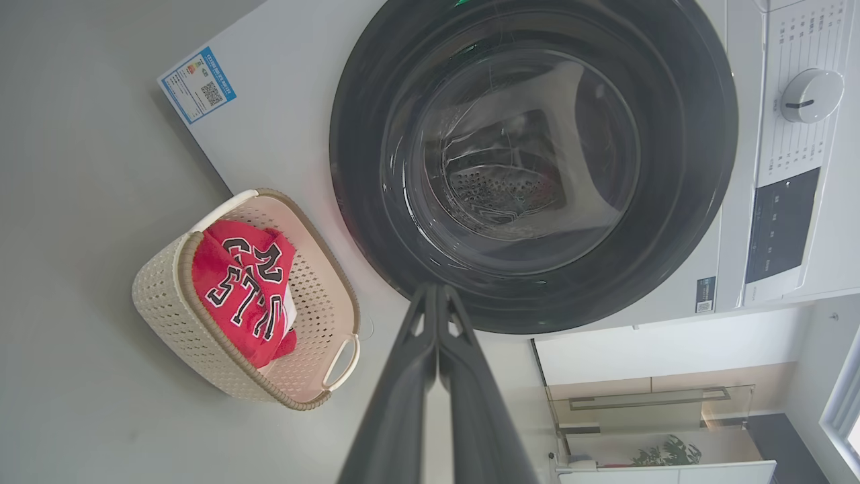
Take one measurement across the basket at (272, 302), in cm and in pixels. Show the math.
Actual size ~ 22.3 cm
Opposite edges: (191, 366), (333, 256)
Size in pixels = sqrt((333 - 191)**2 + (366 - 256)**2) = 180 px
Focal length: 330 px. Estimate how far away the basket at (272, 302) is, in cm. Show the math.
Distance = focal length * actual size / size in pixels = 330 * 22.3 / 180 = 40.9 cm
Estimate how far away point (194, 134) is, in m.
0.445
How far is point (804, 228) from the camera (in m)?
0.366
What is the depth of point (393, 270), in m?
0.468
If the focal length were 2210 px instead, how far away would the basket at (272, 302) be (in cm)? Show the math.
Distance = focal length * actual size / size in pixels = 2210 * 22.3 / 180 = 273.8 cm
